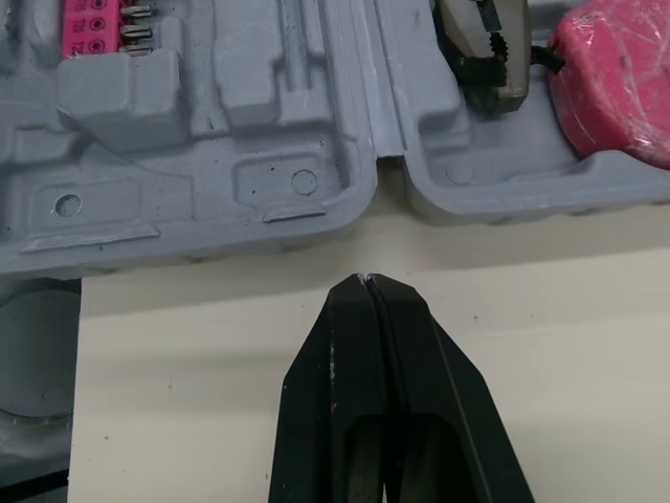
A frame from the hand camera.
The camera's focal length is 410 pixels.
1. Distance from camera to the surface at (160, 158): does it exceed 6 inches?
no
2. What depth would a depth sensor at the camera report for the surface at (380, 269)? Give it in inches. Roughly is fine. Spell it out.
five inches
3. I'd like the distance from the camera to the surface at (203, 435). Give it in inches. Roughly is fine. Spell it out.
four inches
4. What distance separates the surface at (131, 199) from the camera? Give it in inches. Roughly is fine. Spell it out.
five inches
